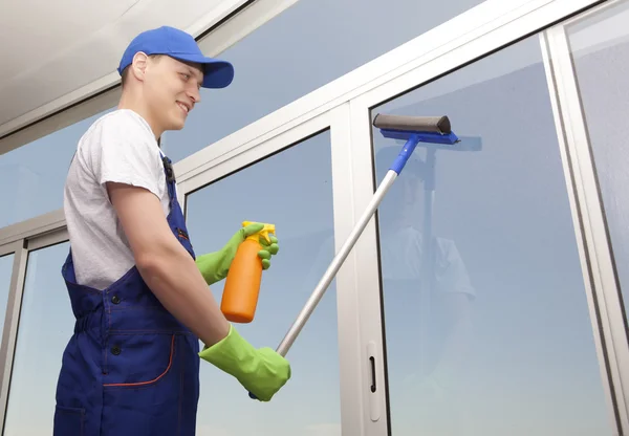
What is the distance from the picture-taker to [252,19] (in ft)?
6.74

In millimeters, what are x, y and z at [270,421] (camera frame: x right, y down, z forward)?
(-148, 695, 1765)

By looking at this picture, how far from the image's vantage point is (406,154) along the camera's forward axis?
1321 millimetres

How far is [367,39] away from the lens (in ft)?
5.59

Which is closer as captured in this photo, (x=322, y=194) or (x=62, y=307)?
(x=322, y=194)

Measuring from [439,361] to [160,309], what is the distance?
0.67m

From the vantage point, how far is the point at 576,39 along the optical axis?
1134 mm

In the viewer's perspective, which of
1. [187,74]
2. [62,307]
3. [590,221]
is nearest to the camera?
[590,221]

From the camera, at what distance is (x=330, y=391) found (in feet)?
4.93

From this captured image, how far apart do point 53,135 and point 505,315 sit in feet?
8.55

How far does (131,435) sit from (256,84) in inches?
59.9

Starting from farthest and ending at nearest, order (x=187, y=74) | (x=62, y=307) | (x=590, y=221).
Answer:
(x=62, y=307) → (x=187, y=74) → (x=590, y=221)

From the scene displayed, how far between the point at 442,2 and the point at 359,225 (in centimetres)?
71

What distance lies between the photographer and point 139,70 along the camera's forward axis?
1183mm

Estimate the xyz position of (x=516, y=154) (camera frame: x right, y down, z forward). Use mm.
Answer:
(469, -147, 1204)

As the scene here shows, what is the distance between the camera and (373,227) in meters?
1.41

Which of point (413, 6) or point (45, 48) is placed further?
point (45, 48)

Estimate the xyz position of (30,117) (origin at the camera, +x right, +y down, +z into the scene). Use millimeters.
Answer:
(-1511, -533, 2760)

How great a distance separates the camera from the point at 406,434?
1262 millimetres

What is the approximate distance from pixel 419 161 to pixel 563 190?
412 millimetres

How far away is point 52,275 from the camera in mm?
2961

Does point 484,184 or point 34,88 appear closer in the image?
point 484,184

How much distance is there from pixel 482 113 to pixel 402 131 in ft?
0.67
